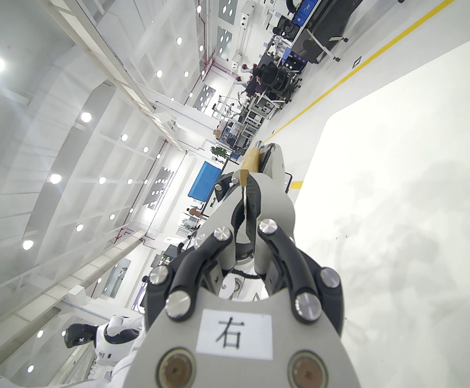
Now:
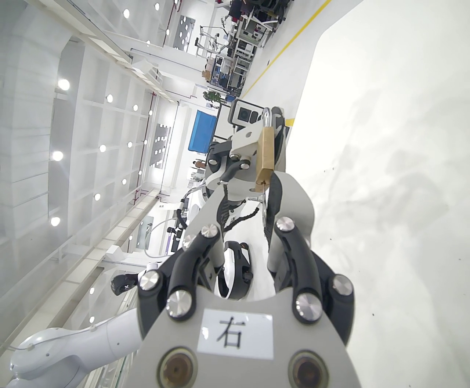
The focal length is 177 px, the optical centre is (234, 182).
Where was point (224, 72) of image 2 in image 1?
[233, 133]
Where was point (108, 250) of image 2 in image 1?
[71, 289]
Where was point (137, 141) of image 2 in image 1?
[138, 179]
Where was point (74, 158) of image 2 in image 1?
[70, 185]
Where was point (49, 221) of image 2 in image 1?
[21, 243]
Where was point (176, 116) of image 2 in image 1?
[181, 163]
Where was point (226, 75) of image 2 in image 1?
[234, 136]
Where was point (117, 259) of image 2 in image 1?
[78, 303]
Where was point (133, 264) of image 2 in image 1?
[93, 313]
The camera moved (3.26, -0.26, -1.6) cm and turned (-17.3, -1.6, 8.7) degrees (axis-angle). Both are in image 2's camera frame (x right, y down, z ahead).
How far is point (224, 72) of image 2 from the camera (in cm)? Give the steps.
Match in image 1: (233, 133)
Lens distortion: small
Corrected for the turn = (233, 133) rotated by (17.3, 1.6, -8.7) degrees = (225, 69)
Shift in y = 69 - 72 = -3 px, too small to triangulate
Estimated depth ≈ 472.5 cm
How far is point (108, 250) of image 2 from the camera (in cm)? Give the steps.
Match in image 1: (71, 289)
Lens distortion: too large to triangulate
Estimated depth ≈ 441.0 cm
